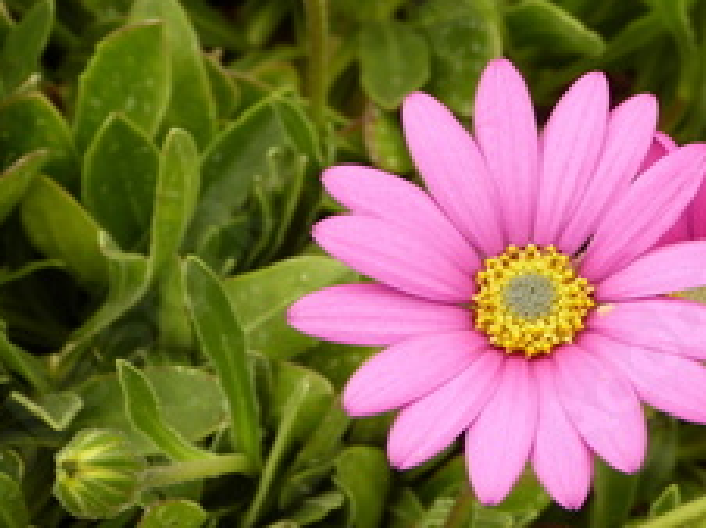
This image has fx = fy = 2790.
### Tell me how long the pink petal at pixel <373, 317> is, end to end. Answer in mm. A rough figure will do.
around 22 mm

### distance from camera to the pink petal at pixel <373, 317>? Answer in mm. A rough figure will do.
around 322 mm

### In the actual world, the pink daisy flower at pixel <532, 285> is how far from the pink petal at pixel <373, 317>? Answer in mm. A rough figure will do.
around 19 mm

